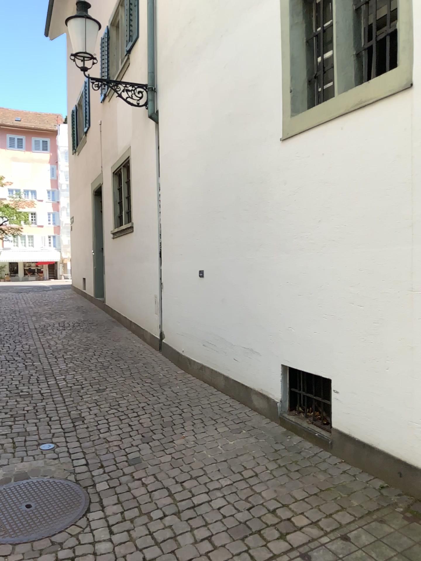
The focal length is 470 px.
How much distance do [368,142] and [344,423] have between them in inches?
73.9

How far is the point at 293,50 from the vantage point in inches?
148

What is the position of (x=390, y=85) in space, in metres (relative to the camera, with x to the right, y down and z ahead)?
(1.08, -1.17, 2.83)

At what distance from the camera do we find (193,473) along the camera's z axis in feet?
10.4

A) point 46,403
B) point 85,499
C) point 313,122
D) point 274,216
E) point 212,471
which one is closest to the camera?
point 85,499

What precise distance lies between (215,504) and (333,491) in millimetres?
721

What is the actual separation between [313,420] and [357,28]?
124 inches

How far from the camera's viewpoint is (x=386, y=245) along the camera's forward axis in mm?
2854

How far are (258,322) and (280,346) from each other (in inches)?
14.8

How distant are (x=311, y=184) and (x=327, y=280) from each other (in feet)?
2.42

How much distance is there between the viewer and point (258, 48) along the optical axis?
4055mm

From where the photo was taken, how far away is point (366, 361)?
9.91 feet

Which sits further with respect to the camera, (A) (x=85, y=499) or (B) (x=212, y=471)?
(B) (x=212, y=471)

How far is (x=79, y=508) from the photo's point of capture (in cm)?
287

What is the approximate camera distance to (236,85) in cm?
444

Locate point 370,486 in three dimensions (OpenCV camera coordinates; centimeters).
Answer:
(97, 126, 284)

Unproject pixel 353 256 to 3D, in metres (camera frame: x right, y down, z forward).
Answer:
(0.94, -0.15, 3.11)

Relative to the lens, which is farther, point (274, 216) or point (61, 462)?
point (274, 216)

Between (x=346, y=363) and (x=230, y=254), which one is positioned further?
(x=230, y=254)

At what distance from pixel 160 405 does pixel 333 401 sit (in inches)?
71.9

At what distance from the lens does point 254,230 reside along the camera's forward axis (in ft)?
13.8

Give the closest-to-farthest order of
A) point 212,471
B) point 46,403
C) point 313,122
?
point 212,471 < point 313,122 < point 46,403

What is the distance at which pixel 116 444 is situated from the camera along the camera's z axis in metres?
3.71
